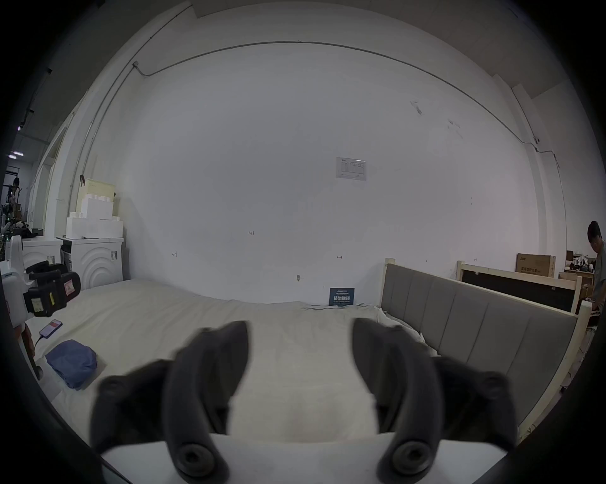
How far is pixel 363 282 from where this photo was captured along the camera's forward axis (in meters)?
1.214

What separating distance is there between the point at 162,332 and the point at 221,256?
70.1 cm

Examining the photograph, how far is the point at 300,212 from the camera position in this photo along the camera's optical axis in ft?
3.926

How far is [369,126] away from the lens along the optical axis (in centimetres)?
119.6

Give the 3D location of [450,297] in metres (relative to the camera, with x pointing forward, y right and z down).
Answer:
(0.495, 0.543, 0.202)

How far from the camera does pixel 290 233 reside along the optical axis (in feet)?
3.929

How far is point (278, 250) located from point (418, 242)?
3.518 ft

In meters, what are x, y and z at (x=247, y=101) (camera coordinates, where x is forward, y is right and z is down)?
(1.164, -0.471, -1.189)

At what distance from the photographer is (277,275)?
3.928 ft

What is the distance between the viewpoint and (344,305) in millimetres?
1208

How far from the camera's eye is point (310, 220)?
47.22 inches

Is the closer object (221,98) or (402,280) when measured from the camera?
(402,280)

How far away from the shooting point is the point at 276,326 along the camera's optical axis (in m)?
0.808

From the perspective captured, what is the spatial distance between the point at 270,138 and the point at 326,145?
1.386 feet

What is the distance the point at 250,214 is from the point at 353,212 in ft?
2.331

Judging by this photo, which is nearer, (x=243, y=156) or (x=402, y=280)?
(x=402, y=280)

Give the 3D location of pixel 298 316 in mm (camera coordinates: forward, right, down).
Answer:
(945, -29, 414)

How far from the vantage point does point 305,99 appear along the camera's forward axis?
3.861 ft

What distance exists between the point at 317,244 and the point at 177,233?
42.28 inches

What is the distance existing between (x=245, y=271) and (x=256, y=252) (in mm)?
157

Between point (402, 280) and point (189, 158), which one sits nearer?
point (402, 280)
